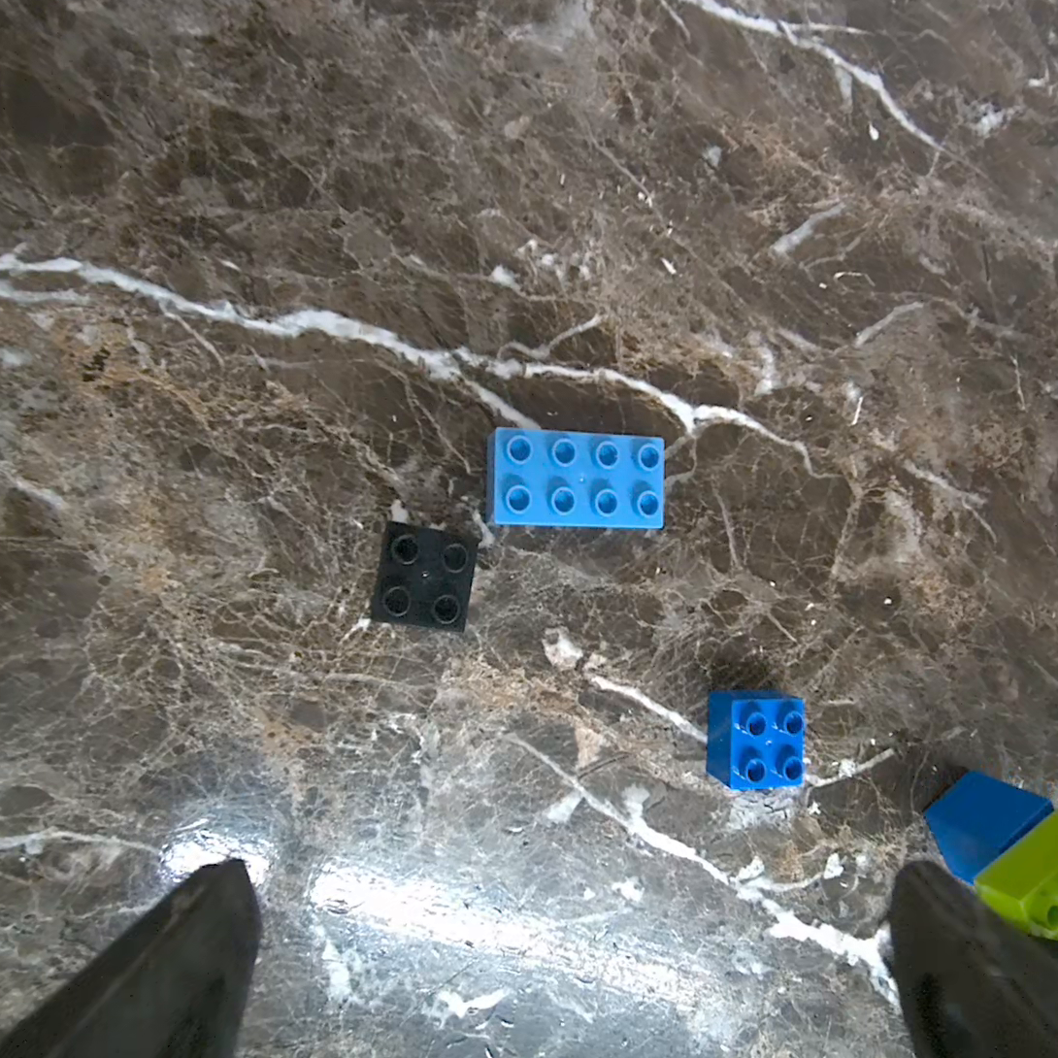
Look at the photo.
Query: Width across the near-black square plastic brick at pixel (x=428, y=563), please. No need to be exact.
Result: It measures about 31 mm.
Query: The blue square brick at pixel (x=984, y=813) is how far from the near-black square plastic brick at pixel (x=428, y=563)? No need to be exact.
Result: They're about 251 mm apart.
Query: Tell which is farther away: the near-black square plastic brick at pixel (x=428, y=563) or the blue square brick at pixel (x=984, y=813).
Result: I think the blue square brick.
